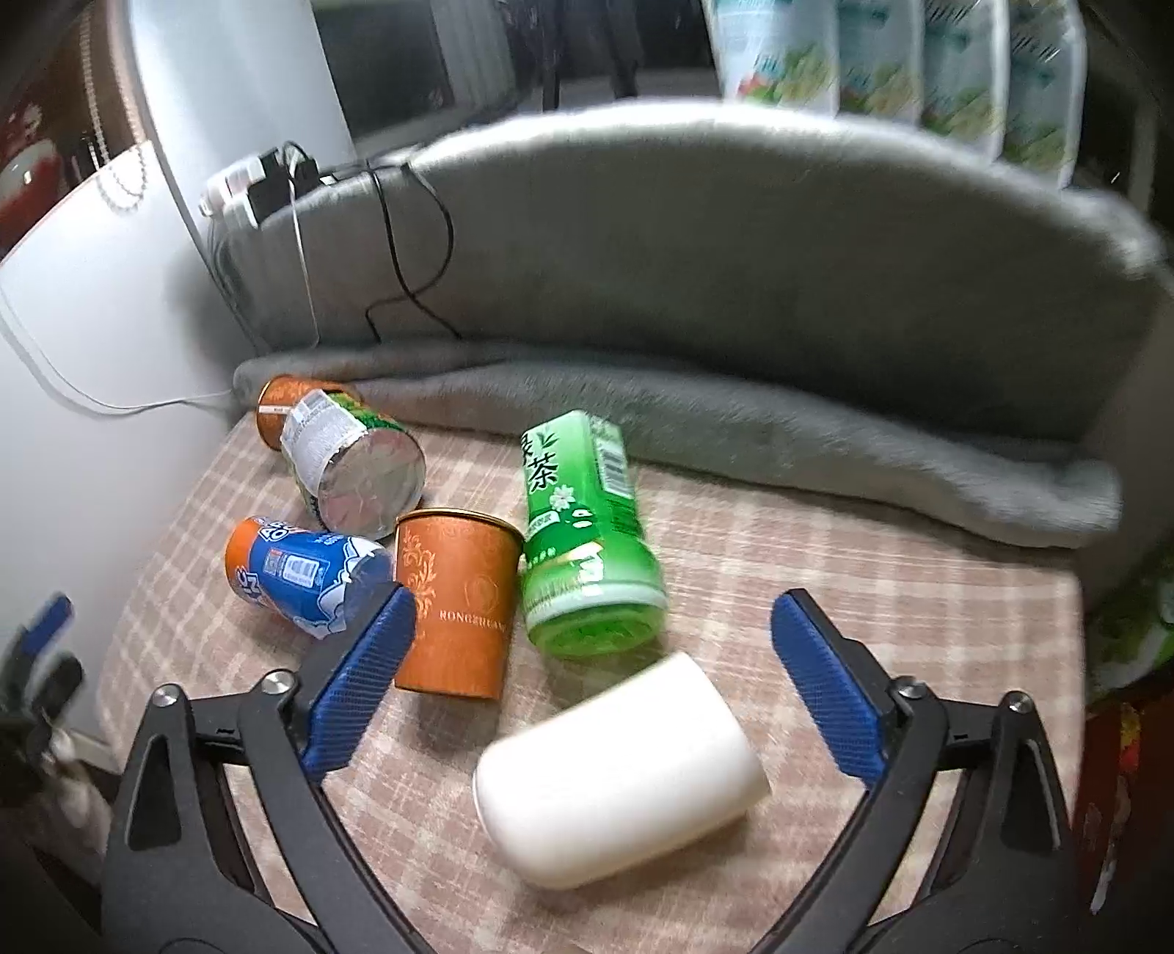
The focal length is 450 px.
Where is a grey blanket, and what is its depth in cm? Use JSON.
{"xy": [646, 398], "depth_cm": 26.3}
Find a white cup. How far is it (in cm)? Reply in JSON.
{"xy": [633, 773], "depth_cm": 12.0}
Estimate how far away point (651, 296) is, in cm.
24.8
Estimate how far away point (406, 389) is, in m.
0.332
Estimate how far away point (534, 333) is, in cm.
30.0
